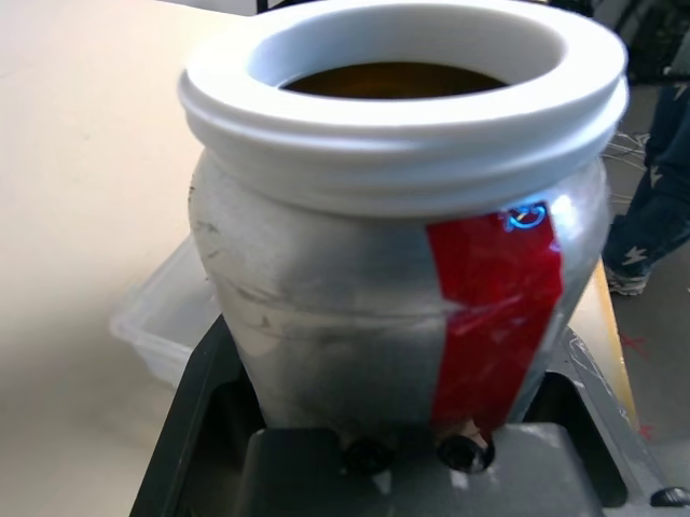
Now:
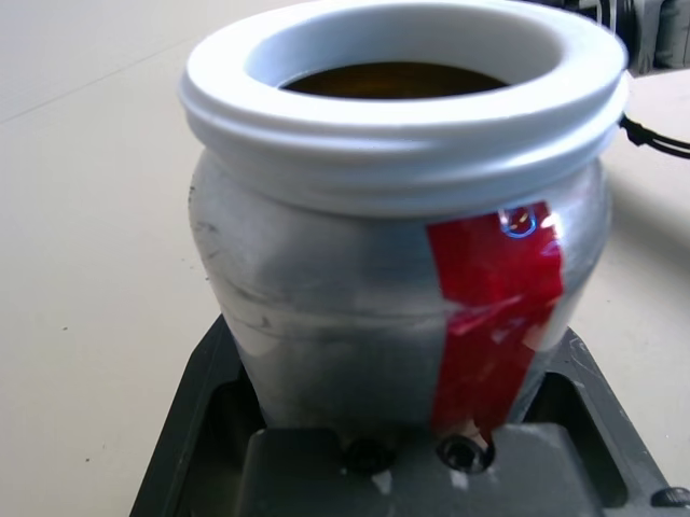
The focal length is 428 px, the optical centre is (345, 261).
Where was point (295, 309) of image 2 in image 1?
moved
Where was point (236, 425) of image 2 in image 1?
on the gripper
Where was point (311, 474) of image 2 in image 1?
on the gripper
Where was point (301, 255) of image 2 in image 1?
moved
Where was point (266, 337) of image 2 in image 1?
on the gripper
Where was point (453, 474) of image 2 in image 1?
on the gripper
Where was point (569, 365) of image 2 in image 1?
on the gripper
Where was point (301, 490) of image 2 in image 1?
on the gripper
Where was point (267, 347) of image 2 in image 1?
on the gripper
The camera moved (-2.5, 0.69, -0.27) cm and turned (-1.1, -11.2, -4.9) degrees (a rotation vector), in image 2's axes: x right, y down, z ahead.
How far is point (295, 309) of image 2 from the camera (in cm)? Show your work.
In image 1: it moved, so can't triangulate
Depth: about 6.0 cm
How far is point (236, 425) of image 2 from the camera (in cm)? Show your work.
In image 1: it moves with the camera, so can't triangulate
Depth: about 8.3 cm
